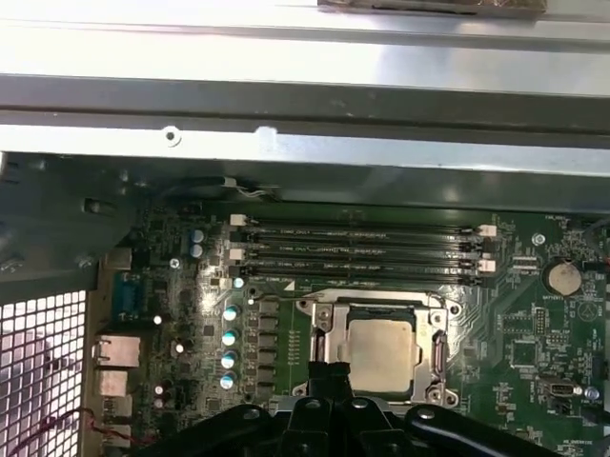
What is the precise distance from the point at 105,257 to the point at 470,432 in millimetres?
197

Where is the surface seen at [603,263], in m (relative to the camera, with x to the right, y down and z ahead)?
(0.182, 0.018, 0.226)

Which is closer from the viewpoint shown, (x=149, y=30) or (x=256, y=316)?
(x=256, y=316)

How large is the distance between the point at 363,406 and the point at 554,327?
0.184m

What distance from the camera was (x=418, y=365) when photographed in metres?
0.226

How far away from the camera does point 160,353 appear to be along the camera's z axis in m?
0.234

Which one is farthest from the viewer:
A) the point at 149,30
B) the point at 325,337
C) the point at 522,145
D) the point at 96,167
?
the point at 149,30

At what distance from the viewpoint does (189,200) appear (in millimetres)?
238

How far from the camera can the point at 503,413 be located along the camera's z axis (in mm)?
233

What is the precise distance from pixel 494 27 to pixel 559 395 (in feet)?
0.810

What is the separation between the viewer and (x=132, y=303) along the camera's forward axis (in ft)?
0.755

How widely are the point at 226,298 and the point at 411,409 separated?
0.150 metres

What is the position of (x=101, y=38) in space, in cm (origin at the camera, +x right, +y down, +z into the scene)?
(-14.3, -13.8, 26.5)

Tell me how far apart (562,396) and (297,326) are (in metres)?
0.163

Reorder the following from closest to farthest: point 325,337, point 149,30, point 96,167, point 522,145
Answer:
point 522,145, point 96,167, point 325,337, point 149,30

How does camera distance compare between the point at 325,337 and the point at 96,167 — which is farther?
the point at 325,337

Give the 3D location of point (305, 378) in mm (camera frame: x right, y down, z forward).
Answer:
(2, 90, 233)

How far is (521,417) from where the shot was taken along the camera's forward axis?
0.232 meters

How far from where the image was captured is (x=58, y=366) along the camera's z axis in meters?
0.180

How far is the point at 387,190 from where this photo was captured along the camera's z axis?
7.61 inches

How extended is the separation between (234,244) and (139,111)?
139 mm

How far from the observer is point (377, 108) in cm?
8.9

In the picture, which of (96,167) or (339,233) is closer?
(96,167)
